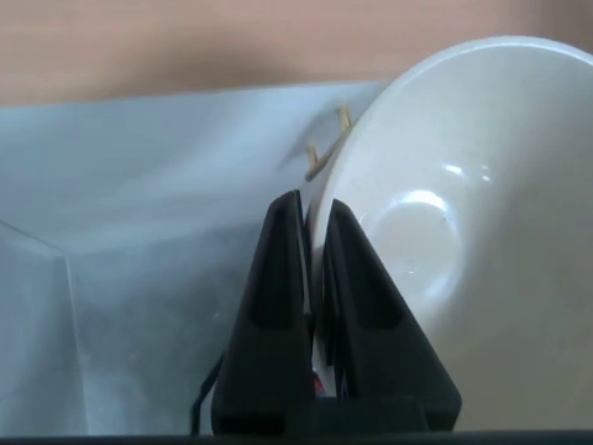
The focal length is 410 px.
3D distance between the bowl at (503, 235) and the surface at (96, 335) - 86.7 cm
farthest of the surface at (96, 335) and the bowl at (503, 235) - the surface at (96, 335)
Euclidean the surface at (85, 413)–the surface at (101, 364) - 10.5 cm
